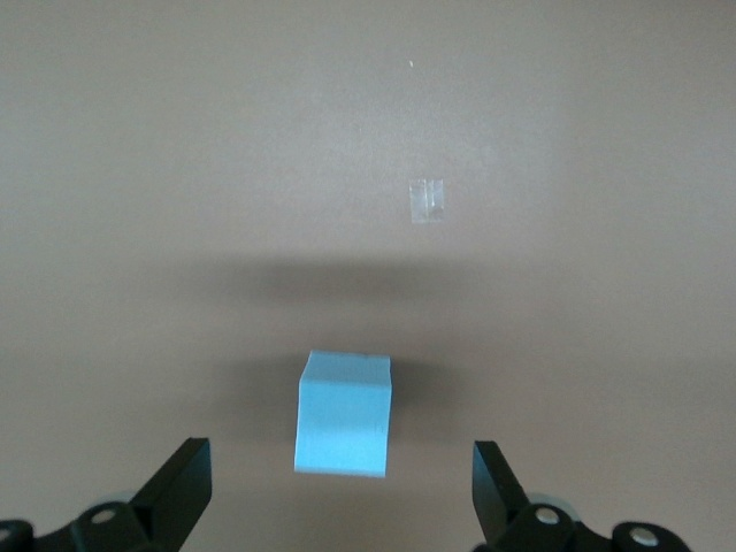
- depth to pixel (423,169): 306 mm
- depth offset pixel (52,423) relative to the blue block at (343,415): 62 mm
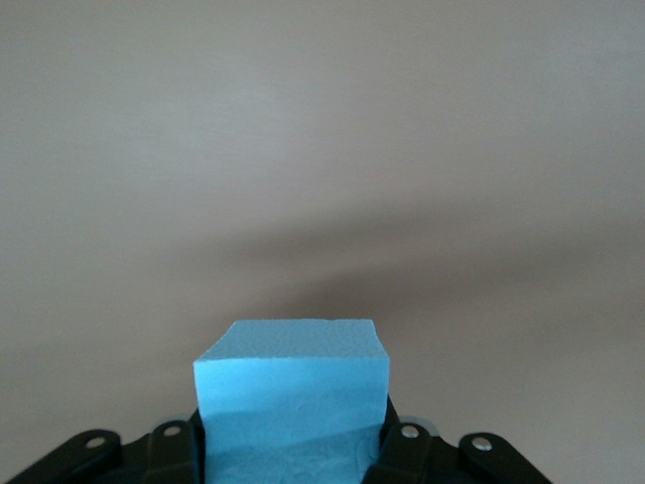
- depth to the small light sky-blue matte cube at (291,393): 117 mm
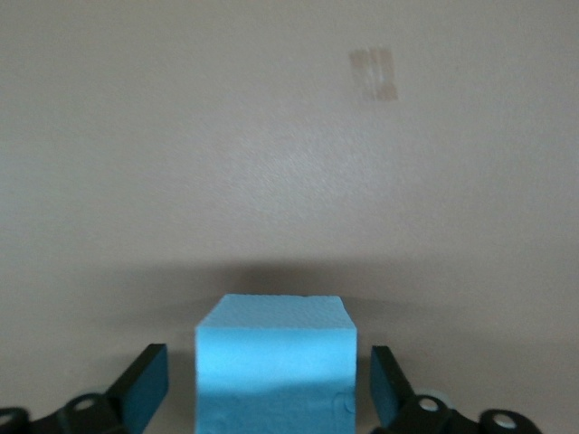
- depth to pixel (374,353): 142 mm
